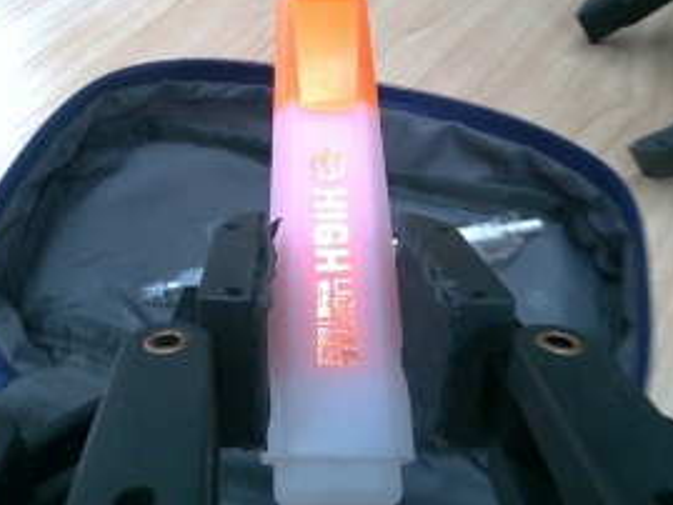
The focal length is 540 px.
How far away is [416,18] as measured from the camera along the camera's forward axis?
299 mm

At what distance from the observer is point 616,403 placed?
0.065 m

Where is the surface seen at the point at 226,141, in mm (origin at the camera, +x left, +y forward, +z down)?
(44, 211, -44)

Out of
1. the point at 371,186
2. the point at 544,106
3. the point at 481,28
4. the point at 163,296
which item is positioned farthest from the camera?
the point at 481,28

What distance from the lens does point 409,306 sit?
9.8 centimetres

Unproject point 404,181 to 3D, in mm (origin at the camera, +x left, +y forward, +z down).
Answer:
(-26, 215, -28)

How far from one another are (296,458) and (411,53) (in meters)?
0.241

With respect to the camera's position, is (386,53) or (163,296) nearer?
(163,296)

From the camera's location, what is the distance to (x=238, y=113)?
21.2 centimetres

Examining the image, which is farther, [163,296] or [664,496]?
[163,296]

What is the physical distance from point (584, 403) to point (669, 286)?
7.17 inches

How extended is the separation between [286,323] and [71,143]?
13.6cm

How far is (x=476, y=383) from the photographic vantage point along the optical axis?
0.083 m

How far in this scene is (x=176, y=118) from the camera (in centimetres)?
20.9

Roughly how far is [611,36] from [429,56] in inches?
3.94

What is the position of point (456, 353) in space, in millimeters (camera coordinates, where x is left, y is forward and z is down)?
(-18, 81, 15)

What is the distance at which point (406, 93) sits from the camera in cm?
21.4

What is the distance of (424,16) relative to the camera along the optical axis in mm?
300

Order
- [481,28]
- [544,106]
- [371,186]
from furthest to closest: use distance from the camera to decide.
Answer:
[481,28]
[544,106]
[371,186]

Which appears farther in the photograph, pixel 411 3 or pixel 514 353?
pixel 411 3

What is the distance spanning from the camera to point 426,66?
279mm

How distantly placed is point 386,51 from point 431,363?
23.0 cm

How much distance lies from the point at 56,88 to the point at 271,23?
0.115 meters
